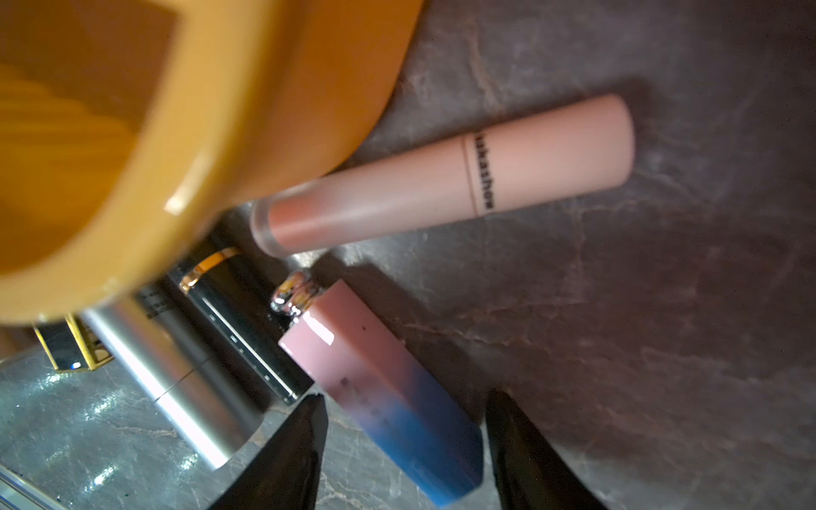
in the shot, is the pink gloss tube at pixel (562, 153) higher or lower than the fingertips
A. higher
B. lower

A

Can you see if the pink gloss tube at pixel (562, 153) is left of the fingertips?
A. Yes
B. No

B

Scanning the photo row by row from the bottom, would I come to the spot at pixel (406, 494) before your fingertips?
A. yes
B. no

A

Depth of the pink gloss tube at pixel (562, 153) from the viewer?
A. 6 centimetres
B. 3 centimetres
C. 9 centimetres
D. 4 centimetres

A

